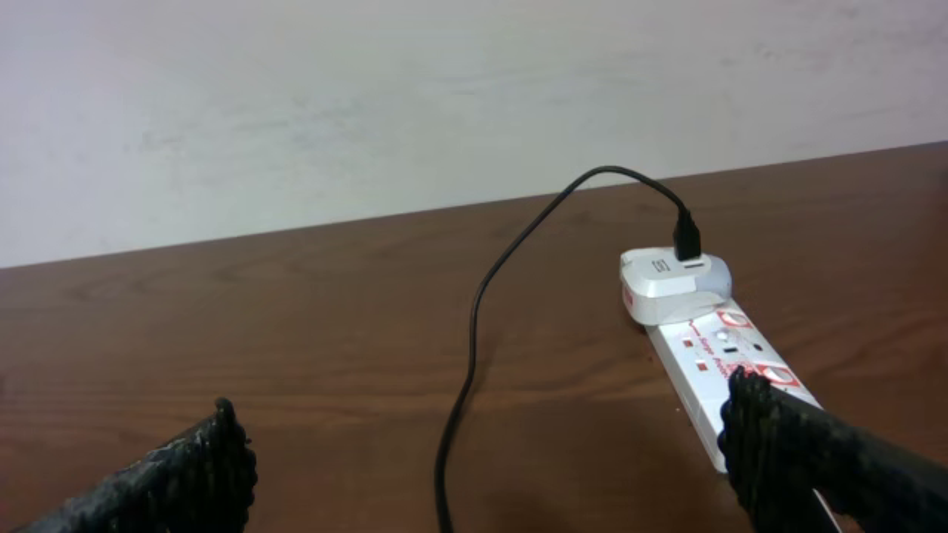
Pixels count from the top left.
1. Need to know how long the white plug @ x=676, y=289 is before moving on. (Unit: millimeters) Reply in plain English.
The true length of the white plug @ x=676, y=289, not its pixel size, is 70 mm.
2. Need depth of the white plug @ x=676, y=289 from the camera. (Unit: millimeters) Reply in plain English.
The camera sees the white plug @ x=676, y=289 at a depth of 321 mm.
3. How much jaw opening does the white plug @ x=676, y=289 require, in millimeters? Reply in plain English.
In reality, the white plug @ x=676, y=289 is 50 mm wide.
